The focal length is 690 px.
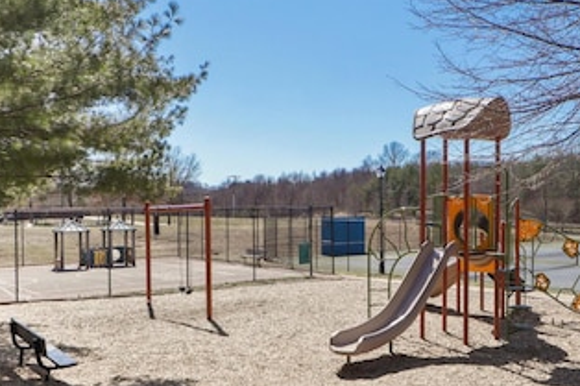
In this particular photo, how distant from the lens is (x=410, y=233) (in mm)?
46672

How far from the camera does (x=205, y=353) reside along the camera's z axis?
9.64m

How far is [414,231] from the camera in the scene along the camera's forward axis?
46.4 meters

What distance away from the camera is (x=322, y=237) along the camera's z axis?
106ft

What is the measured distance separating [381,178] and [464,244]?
43.9 ft

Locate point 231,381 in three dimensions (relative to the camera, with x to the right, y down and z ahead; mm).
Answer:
(-669, 2189, 7988)

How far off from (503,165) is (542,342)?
594 cm

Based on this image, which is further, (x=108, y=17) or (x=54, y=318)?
(x=54, y=318)

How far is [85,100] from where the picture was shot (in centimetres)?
828

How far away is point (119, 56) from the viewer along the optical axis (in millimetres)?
9024

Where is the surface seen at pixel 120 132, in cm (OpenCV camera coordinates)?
(-222, -80, 920)

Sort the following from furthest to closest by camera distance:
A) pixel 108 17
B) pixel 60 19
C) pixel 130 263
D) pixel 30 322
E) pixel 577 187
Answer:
1. pixel 130 263
2. pixel 30 322
3. pixel 108 17
4. pixel 60 19
5. pixel 577 187

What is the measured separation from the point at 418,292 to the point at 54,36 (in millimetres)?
5921

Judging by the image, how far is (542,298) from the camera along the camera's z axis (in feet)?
50.7

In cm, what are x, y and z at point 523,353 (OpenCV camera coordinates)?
(323, 222, 937)

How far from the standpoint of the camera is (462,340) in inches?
405

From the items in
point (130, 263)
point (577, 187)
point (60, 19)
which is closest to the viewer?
point (577, 187)

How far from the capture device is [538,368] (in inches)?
335

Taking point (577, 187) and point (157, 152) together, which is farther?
point (157, 152)

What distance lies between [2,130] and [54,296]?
12467mm

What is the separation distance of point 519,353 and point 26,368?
647 cm

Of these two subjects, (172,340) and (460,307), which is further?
(460,307)

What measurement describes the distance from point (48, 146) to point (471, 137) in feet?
16.0
